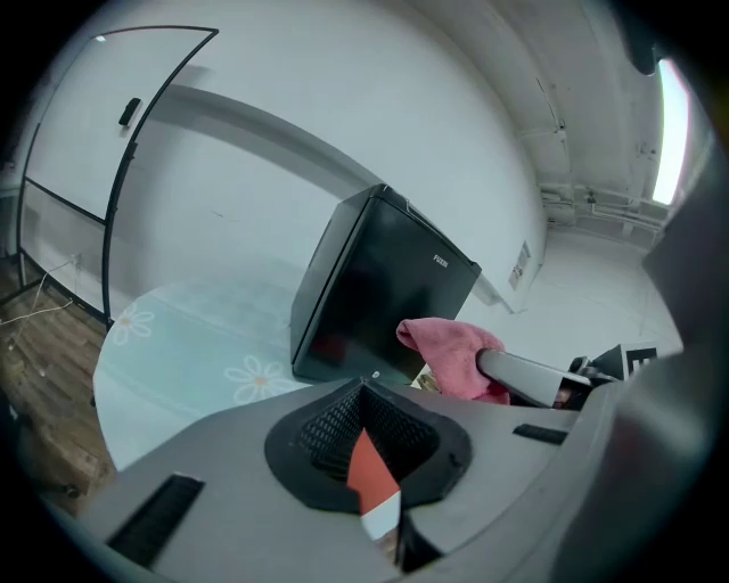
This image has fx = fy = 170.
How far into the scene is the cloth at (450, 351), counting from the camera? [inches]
5.7 in
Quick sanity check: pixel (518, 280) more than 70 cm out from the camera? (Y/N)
Y
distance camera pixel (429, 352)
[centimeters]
15.7 cm
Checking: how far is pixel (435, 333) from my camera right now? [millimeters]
162 mm
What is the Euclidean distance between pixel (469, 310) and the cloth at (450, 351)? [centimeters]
180.9 cm
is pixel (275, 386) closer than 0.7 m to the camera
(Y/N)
Y
